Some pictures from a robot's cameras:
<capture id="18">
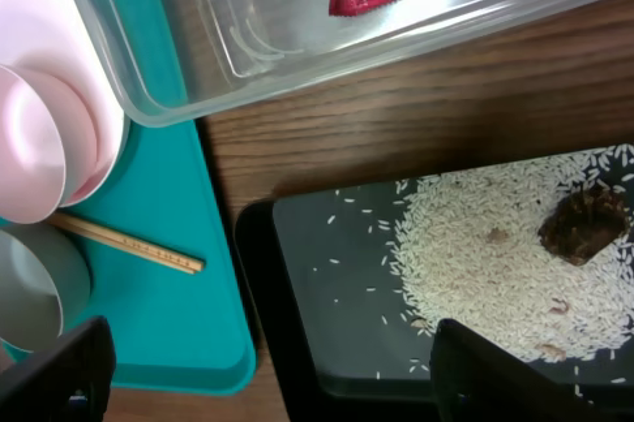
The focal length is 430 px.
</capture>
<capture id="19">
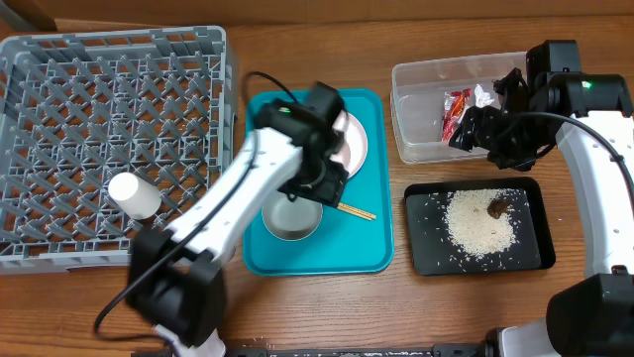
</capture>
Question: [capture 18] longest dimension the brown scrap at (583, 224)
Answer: Estimated 4.5 cm.

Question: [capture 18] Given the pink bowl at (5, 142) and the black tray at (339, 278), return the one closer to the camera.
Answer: The black tray is closer.

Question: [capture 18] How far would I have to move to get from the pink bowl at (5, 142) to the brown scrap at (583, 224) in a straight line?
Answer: My estimate is 41.5 cm.

